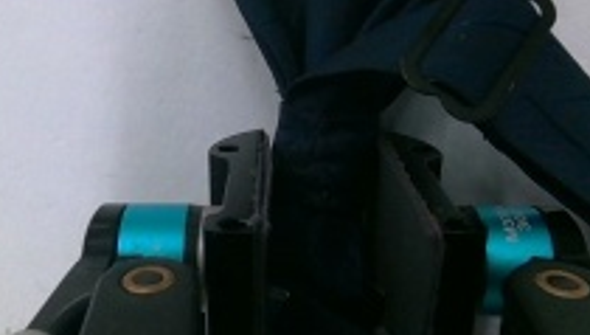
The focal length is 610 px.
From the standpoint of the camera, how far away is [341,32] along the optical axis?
0.089 metres

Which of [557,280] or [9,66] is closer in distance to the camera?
[557,280]

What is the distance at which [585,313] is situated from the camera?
0.212 ft

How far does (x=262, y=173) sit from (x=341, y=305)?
0.086 feet

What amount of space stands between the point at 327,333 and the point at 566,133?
4.6cm

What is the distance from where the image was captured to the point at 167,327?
0.199 ft

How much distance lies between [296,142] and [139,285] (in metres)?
0.035

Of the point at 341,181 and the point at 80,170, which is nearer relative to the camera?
the point at 341,181

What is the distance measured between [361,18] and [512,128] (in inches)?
1.04

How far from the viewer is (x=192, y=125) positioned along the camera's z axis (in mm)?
120

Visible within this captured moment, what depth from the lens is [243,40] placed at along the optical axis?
116 millimetres

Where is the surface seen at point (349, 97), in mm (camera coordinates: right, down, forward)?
(8, -10, 89)

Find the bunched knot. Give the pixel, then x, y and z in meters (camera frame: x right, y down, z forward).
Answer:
[327, 198], at (0.005, 0.005, 0.094)

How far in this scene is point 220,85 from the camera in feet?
0.386

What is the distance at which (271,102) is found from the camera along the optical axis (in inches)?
4.56

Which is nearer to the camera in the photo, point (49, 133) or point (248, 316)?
point (248, 316)

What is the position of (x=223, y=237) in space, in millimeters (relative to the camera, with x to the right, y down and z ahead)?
(-9, 8, 72)

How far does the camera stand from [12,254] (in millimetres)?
135
